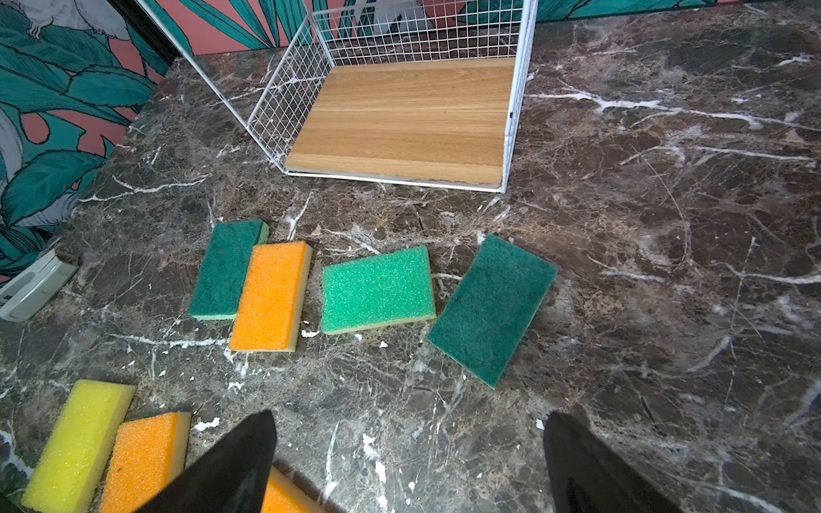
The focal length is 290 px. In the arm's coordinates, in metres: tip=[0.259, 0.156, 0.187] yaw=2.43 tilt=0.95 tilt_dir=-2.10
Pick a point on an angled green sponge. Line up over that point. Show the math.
Angled green sponge: pixel (483, 323)
Where the gripper would land: (455, 423)
Gap right in the image ~ 0.032 m
Gap up in the image ~ 0.073 m
Image right, in the arm's axes = (cos(yaw), sin(yaw)) = (cos(2.43), sin(2.43)) = (-0.757, 0.653)
Image up, in the arm's axes = (-sin(yaw), cos(yaw)) = (-0.653, -0.757)
Move = gap right * image right + gap up * image up = 0.032 * (-0.757, 0.653) + 0.073 * (-0.653, -0.757) = (-0.072, -0.034) m
Target = tip + move = (0.259, 0.156) + (-0.072, -0.034) = (0.187, 0.122) m
Length of the move = sqrt((-0.072)**2 + (-0.034)**2) = 0.080 m
Lined up to begin with (within 0.02 m)? 0.080 >= 0.02, so no
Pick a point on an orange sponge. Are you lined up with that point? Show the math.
Orange sponge: pixel (266, 326)
Where the gripper would land: (455, 423)
Gap right in the image ~ -0.191 m
Gap up in the image ~ 0.085 m
Image right, in the arm's axes = (cos(yaw), sin(yaw)) = (cos(2.43), sin(2.43)) = (-0.757, 0.653)
Image up, in the arm's axes = (-sin(yaw), cos(yaw)) = (-0.653, -0.757)
Move = gap right * image right + gap up * image up = -0.191 * (-0.757, 0.653) + 0.085 * (-0.653, -0.757) = (0.089, -0.189) m
Target = tip + move = (0.259, 0.156) + (0.089, -0.189) = (0.348, -0.033) m
Length of the move = sqrt(0.089**2 + (-0.189)**2) = 0.209 m
Lined up (within 0.02 m)? 0.209 >= 0.02, so no
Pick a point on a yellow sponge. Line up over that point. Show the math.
Yellow sponge: pixel (66, 476)
Where the gripper would land: (455, 423)
Gap right in the image ~ -0.403 m
Gap up in the image ~ -0.046 m
Image right, in the arm's axes = (cos(yaw), sin(yaw)) = (cos(2.43), sin(2.43)) = (-0.757, 0.653)
Image up, in the arm's axes = (-sin(yaw), cos(yaw)) = (-0.653, -0.757)
Move = gap right * image right + gap up * image up = -0.403 * (-0.757, 0.653) + (-0.046) * (-0.653, -0.757) = (0.335, -0.228) m
Target = tip + move = (0.259, 0.156) + (0.335, -0.228) = (0.594, -0.072) m
Length of the move = sqrt(0.335**2 + (-0.228)**2) = 0.405 m
Lined up to begin with (within 0.02 m)? 0.405 >= 0.02, so no
